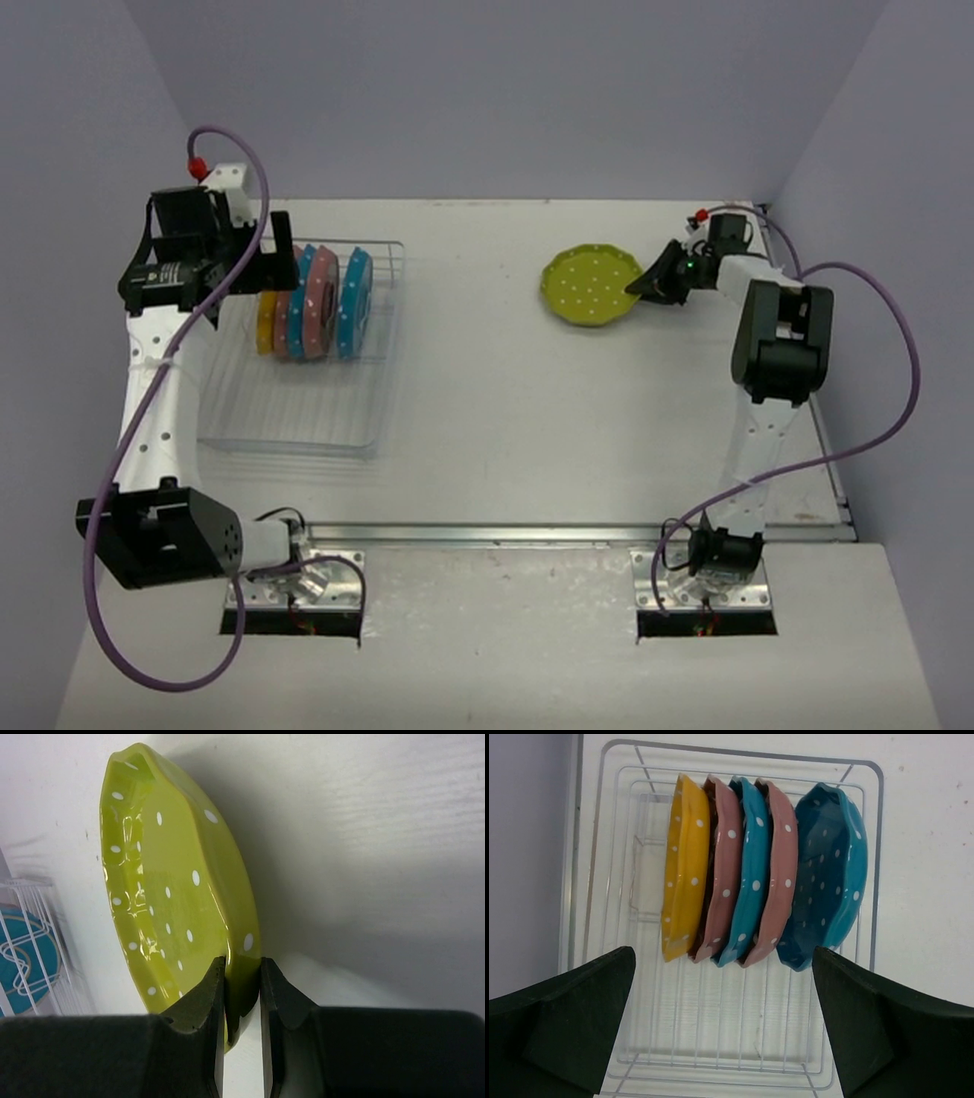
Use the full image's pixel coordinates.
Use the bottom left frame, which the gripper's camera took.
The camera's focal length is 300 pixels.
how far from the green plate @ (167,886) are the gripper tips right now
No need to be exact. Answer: approx. 0.09 m
